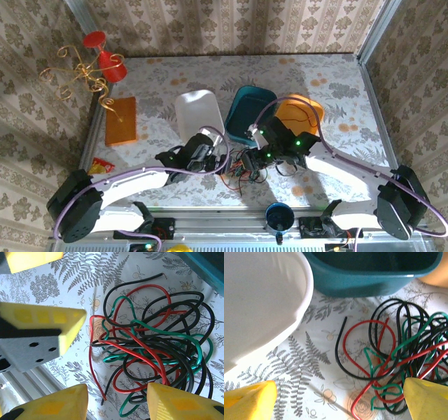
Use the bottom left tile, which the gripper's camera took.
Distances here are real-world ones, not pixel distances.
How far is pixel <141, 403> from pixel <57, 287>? 21.7 cm
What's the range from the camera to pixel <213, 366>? 16.1 cm
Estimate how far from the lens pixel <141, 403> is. 16.2 cm
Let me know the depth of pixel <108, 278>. 21.4 cm
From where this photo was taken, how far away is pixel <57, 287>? 25.5 cm
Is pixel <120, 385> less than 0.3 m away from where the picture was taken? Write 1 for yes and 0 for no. 1
